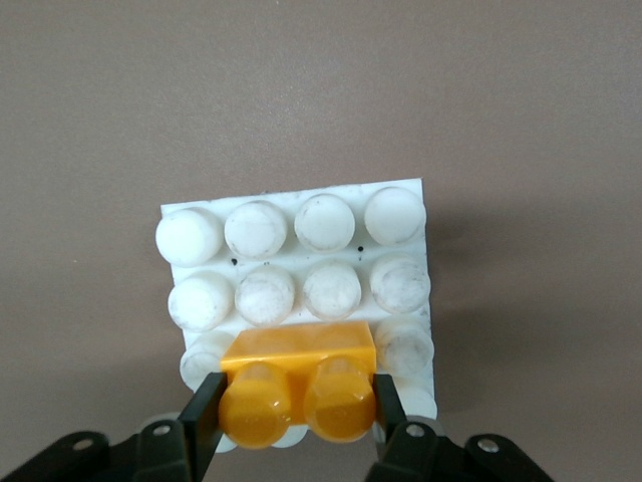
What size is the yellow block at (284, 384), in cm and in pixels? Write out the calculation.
Actual size ≈ 5.5 cm
Edges: (226, 389), (371, 379)
Apparent size = √((371 − 226)² + (389 − 379)²) = 145 px
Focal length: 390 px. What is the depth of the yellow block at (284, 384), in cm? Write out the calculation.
Depth = focal length × actual size / apparent size = 390 × 5.5 / 145 = 14.8 cm
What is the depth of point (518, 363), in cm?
20.7
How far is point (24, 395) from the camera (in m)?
0.214
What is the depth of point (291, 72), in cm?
18.3
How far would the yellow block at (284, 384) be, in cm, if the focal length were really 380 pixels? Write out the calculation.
Depth = focal length × actual size / apparent size = 380 × 5.5 / 145 = 14.4 cm
